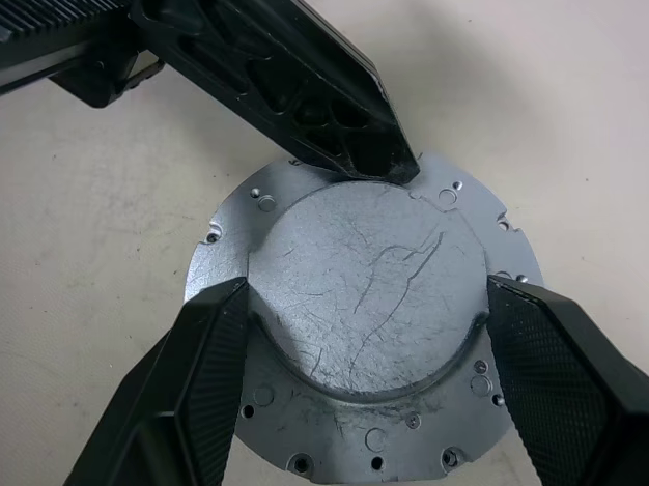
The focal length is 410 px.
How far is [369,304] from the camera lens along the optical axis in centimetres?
9.7

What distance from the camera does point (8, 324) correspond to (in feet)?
0.41

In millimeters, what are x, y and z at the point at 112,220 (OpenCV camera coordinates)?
(-74, -8, 141)

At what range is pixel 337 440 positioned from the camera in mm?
89

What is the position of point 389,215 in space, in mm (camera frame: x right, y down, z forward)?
(17, -7, 105)

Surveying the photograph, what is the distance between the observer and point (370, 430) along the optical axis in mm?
90

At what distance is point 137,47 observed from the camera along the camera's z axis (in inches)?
3.50

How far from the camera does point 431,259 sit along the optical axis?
10.1 cm

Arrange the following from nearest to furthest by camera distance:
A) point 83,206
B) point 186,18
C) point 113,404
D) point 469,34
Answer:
point 113,404
point 186,18
point 83,206
point 469,34

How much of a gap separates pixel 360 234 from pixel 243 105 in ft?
0.14

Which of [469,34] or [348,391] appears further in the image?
[469,34]

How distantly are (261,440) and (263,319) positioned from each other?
26 millimetres

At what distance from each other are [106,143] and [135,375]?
0.12 m

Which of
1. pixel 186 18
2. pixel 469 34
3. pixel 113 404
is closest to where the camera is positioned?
pixel 113 404

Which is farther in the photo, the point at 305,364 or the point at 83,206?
the point at 83,206

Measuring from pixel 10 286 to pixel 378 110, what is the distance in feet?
0.42

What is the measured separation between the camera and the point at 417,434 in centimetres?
9.0

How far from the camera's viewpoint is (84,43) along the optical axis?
0.08 meters

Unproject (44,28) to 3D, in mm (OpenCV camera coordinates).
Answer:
(-46, -35, 66)

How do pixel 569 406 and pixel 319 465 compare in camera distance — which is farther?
pixel 319 465

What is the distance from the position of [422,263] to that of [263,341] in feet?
0.14

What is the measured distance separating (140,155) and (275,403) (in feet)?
0.35

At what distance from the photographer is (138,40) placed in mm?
87
